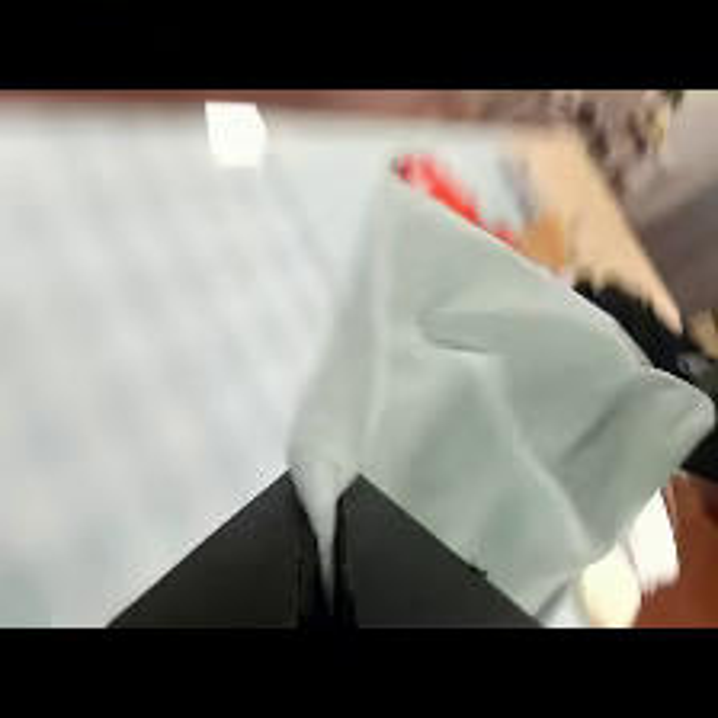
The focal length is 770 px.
Is it the case that the spot at (206, 155) is closer to the camera than the spot at (136, 286)? Reply YES or NO.
NO
Is it the case that the spot at (267, 197) is closer to the camera than the spot at (84, 492)? Reply YES or NO.
NO
Is it the case that the spot at (242, 350) is closer to the camera than the spot at (309, 261)? Reply YES or NO.
YES
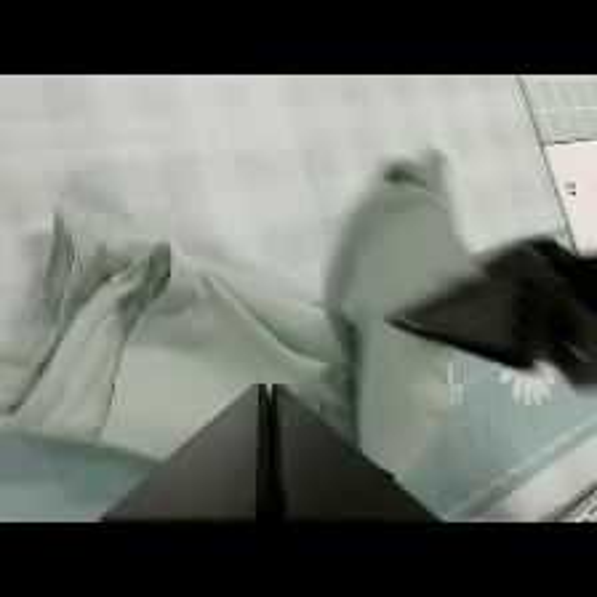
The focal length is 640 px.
Is it the case that the spot at (139, 107) is closer to the camera than the spot at (339, 179)? Reply YES or NO.
YES
Is it the case that the spot at (507, 502) is closer to the camera than the spot at (139, 347)? Reply YES or NO.
NO
Is it the case that the spot at (65, 286) is closer to the camera than the spot at (451, 131)? Reply YES or NO.
YES
